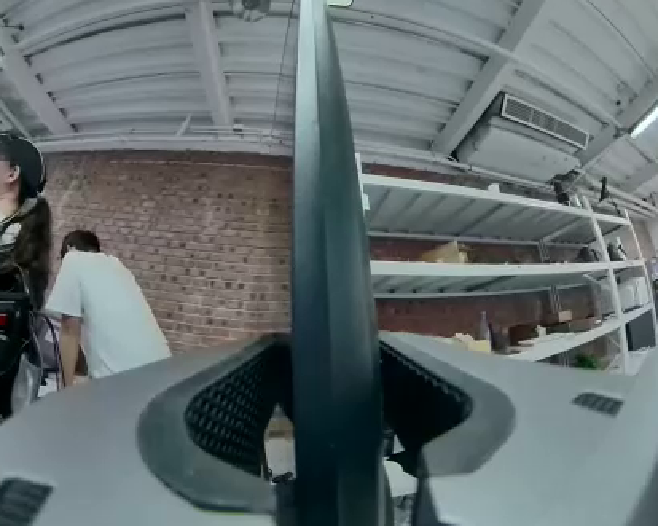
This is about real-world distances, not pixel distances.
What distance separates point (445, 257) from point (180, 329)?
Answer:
Somewhere around 1.59 m.
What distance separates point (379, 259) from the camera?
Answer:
1.66 m, roughly.
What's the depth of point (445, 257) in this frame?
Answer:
I'd say 1.23 m.
